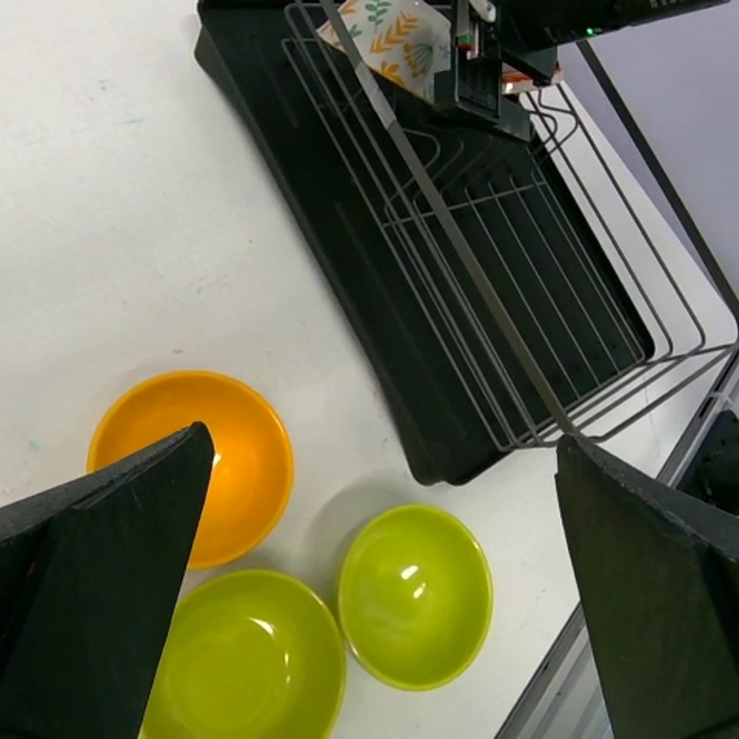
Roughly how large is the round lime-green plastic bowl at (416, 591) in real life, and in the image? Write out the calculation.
Actual size: about 11.0 cm
Opposite edges: (415, 505), (415, 690)
Size in pixels = 690 - 505 = 185 px
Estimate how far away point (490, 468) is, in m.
0.507
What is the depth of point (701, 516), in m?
0.092
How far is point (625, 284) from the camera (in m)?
0.671
